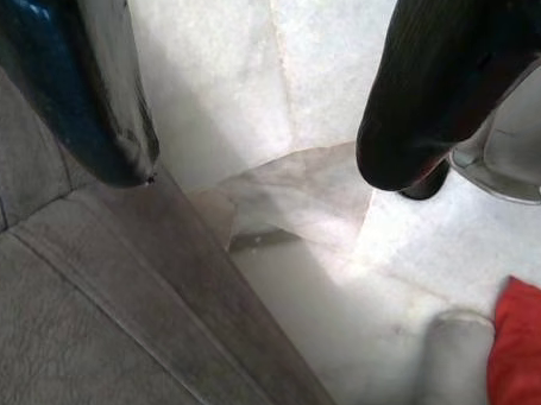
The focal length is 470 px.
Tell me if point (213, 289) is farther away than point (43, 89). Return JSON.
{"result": true}
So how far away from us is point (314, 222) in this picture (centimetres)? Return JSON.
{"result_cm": 65.6}
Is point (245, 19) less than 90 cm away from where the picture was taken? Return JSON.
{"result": true}
